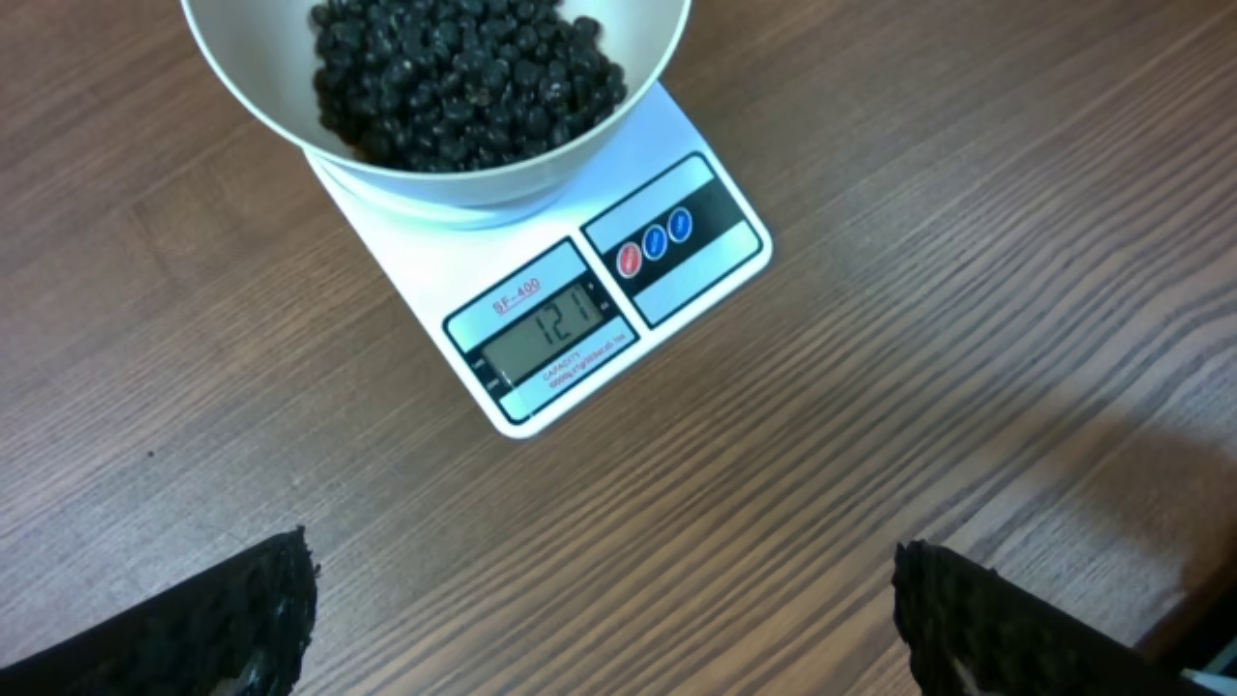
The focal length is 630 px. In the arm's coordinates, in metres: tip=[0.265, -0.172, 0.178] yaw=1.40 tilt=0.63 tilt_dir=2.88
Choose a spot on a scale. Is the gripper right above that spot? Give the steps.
Scale: at (551, 283)
Spot straight below the gripper: (589, 497)
Gap right in the picture ≈ -0.019 m
Gap up in the picture ≈ 0.091 m
Picture right, in the arm's axes = (cos(yaw), sin(yaw)) = (cos(1.40), sin(1.40)) = (0.170, 0.985)
Picture up, in the arm's axes = (-sin(yaw), cos(yaw)) = (-0.985, 0.170)
Move = gap right * picture right + gap up * picture up = -0.019 * (0.170, 0.985) + 0.091 * (-0.985, 0.170) = (-0.093, -0.003) m
New position = tip + move = (0.265, -0.172) + (-0.093, -0.003) = (0.172, -0.175) m
Distance to move = sqrt((-0.093)^2 + (-0.003)^2) = 0.093 m
Lined up (within 0.02 m)? 0.093 >= 0.02, so no
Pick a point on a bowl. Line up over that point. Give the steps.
Bowl: at (252, 31)
Spot straight below the gripper: (589, 497)
Gap right in the picture ≈ -0.123 m
Gap up in the picture ≈ 0.162 m
Picture right, in the arm's axes = (cos(yaw), sin(yaw)) = (cos(1.40), sin(1.40)) = (0.170, 0.985)
Picture up, in the arm's axes = (-sin(yaw), cos(yaw)) = (-0.985, 0.170)
Move = gap right * picture right + gap up * picture up = -0.123 * (0.170, 0.985) + 0.162 * (-0.985, 0.170) = (-0.180, -0.094) m
New position = tip + move = (0.265, -0.172) + (-0.180, -0.094) = (0.085, -0.266) m
Distance to move = sqrt((-0.180)^2 + (-0.094)^2) = 0.203 m
Lined up already (within 0.02 m)? 0.203 >= 0.02, so no
